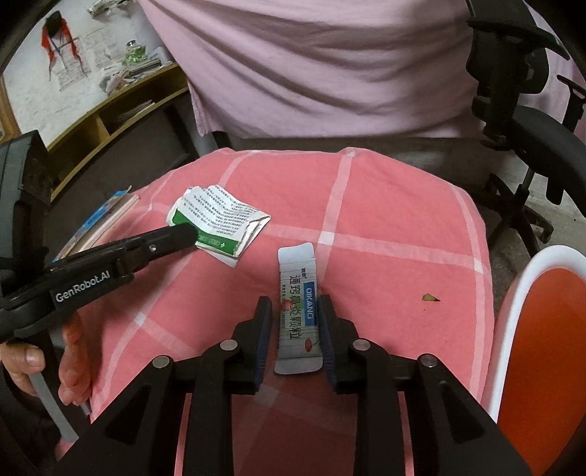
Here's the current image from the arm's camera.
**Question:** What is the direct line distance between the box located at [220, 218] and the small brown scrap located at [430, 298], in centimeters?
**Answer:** Around 15.6 cm.

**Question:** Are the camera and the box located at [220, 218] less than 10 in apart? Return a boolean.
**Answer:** True

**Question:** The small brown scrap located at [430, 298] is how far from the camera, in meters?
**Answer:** Around 0.103 m.

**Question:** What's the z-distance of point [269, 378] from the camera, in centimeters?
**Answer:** Around 9.4 cm.

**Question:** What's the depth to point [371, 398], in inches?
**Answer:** Around 1.9 in.

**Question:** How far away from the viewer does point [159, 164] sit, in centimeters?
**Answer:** Around 108.0 cm.

